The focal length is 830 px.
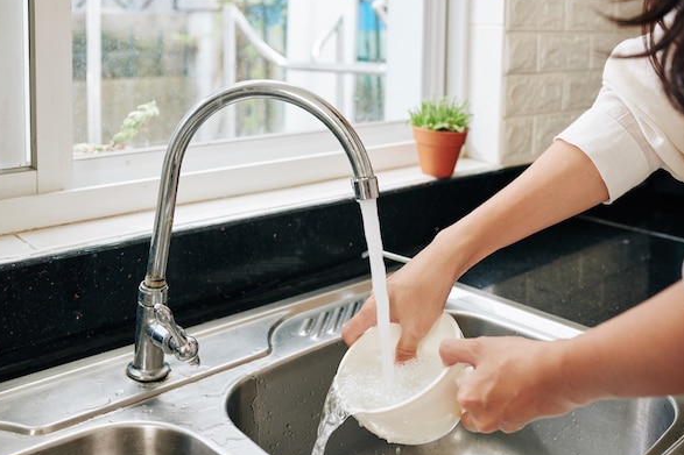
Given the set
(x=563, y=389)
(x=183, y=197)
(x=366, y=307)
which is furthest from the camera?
(x=183, y=197)

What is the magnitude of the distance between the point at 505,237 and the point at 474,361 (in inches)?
11.0

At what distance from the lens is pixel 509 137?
1.69 metres

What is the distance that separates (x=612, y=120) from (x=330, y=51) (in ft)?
4.79

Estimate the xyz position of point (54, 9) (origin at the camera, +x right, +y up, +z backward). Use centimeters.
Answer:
(-39, 30, -113)

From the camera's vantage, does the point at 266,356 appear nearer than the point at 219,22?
Yes

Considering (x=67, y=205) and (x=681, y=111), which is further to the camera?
(x=67, y=205)

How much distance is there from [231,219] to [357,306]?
0.83ft

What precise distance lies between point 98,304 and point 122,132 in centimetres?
39

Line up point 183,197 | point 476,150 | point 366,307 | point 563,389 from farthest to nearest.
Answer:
point 476,150
point 183,197
point 366,307
point 563,389

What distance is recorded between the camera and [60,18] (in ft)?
3.74

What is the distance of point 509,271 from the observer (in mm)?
1520

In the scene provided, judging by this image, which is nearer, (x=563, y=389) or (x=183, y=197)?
(x=563, y=389)

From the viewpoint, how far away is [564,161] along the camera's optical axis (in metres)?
1.07

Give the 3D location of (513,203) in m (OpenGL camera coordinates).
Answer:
(0.22, 0.03, -1.05)

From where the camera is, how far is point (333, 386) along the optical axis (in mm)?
947

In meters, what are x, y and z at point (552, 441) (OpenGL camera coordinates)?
(0.30, -0.31, -1.18)

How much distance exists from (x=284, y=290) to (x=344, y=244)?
14cm

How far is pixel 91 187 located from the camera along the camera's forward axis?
1.22 metres

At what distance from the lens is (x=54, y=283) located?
1061 millimetres

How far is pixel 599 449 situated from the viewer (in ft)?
3.77

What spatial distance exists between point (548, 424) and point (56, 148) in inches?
31.7

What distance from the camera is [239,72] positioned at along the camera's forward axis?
1.77 metres
